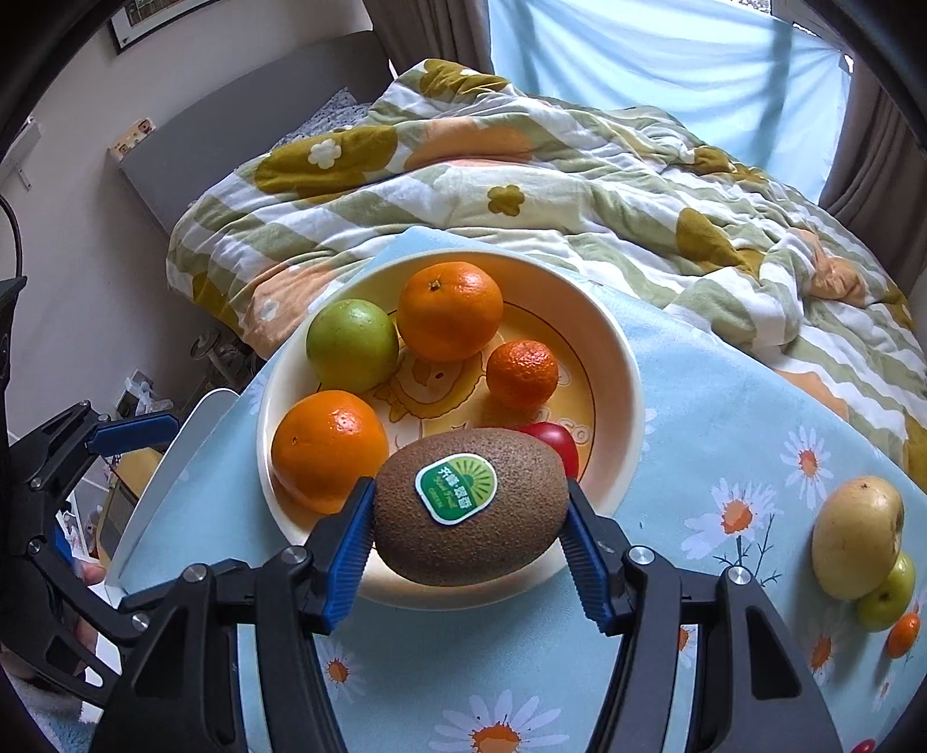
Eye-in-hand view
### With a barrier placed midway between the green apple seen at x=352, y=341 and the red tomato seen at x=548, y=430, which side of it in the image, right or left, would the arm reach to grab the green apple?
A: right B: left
B: left

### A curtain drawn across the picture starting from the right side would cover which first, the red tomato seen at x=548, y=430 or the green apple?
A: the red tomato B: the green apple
A: the red tomato

